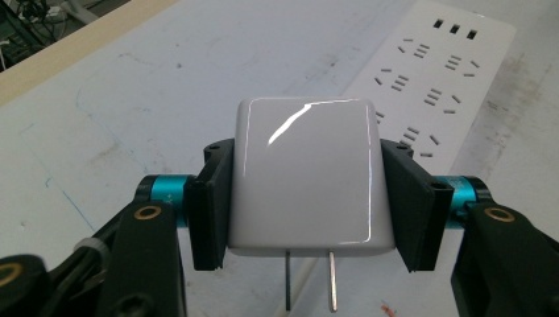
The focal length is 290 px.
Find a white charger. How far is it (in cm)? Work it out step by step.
Pixel: (311, 210)
Opposite edges: (232, 204), (388, 204)
Apparent size = 388 - 232 = 156 px
Real size: about 5.0 cm
Depth = focal length * real size / apparent size = 290 * 5.0 / 156 = 9.3 cm
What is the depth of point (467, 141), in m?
0.218
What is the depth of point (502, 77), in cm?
24.9
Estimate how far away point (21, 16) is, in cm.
136.5
